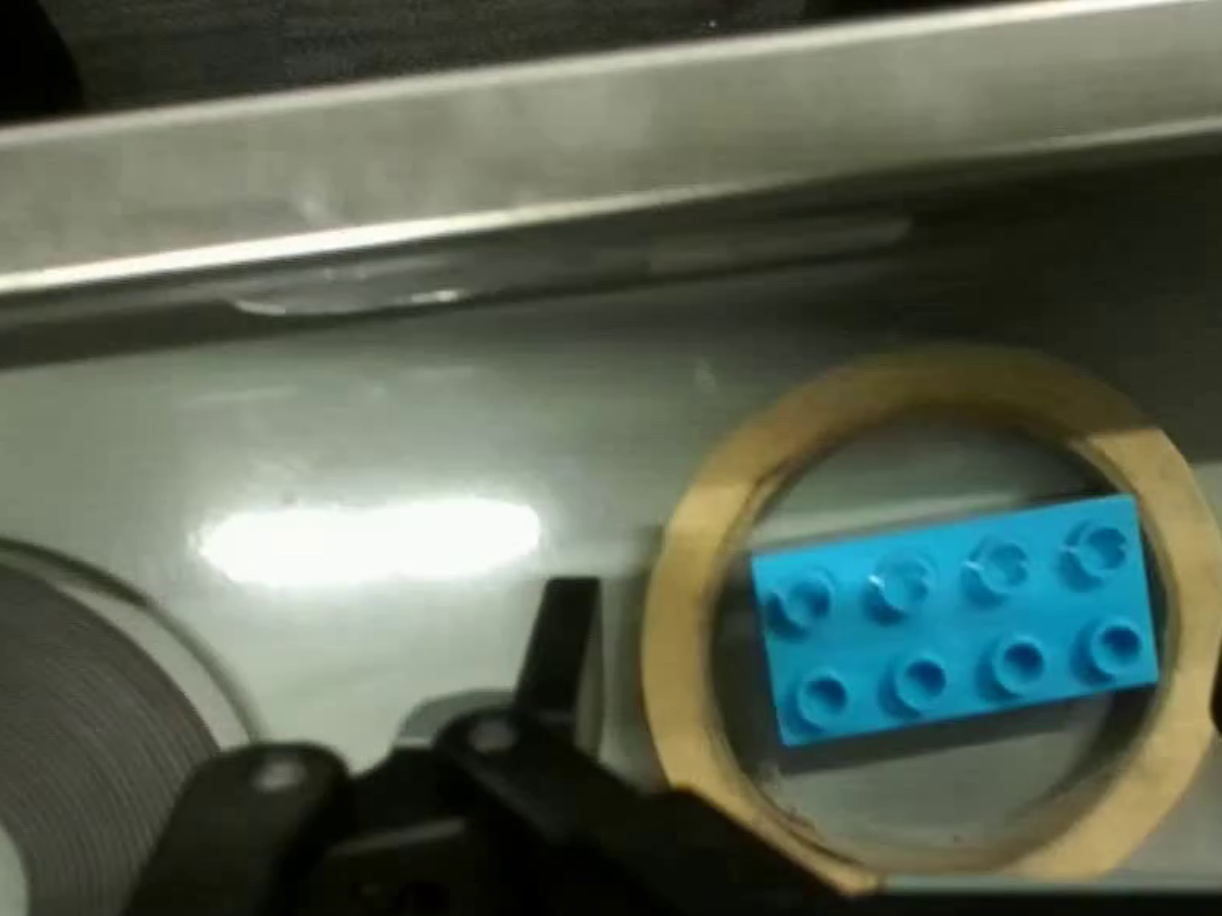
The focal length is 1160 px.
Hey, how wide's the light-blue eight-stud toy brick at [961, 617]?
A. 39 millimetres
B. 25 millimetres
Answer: A
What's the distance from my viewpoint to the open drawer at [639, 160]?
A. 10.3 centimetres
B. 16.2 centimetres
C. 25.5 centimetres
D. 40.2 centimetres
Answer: B
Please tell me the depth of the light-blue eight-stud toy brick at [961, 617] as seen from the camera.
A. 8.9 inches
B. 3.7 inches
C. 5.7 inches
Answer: A
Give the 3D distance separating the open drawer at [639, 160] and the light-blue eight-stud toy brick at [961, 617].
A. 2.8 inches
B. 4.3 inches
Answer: B
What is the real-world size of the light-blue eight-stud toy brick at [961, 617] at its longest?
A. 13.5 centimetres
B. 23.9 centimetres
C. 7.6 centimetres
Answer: C
